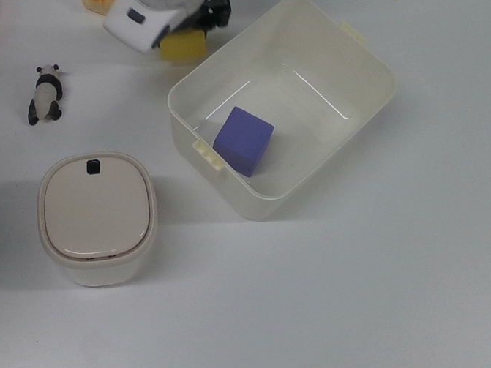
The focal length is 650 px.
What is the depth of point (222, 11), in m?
0.827
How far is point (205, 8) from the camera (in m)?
0.820
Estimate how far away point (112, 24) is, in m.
0.729
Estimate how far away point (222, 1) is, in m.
0.828
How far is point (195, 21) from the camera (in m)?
0.794
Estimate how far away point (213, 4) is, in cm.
82.7
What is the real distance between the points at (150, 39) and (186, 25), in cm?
8.3
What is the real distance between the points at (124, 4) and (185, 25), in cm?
9.4
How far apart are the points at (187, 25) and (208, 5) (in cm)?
5.7
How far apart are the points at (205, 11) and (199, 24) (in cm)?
2.9
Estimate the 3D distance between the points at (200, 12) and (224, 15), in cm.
6.6
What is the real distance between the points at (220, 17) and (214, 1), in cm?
2.5
